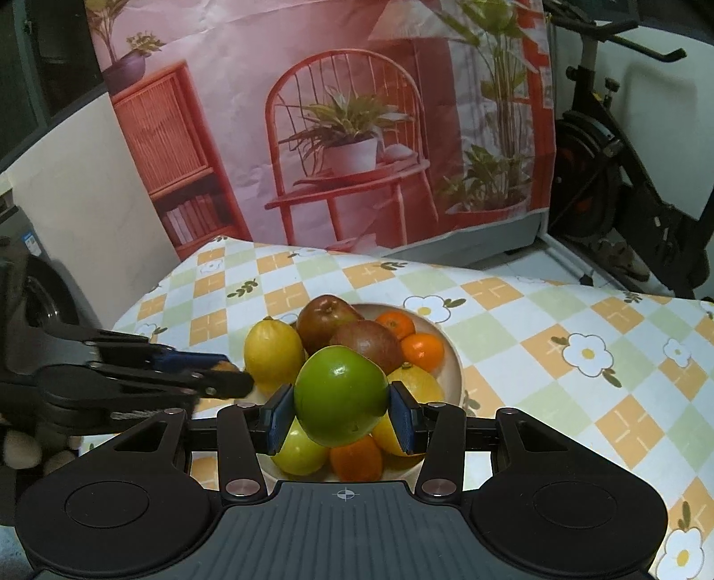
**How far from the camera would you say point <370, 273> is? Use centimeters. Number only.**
43.7

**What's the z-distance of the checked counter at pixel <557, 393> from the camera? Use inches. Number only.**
9.4

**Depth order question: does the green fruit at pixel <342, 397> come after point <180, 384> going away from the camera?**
no

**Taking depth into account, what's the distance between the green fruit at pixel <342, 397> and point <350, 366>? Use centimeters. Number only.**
1.3

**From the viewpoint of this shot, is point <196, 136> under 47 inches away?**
yes

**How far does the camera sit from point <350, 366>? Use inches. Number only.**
5.1

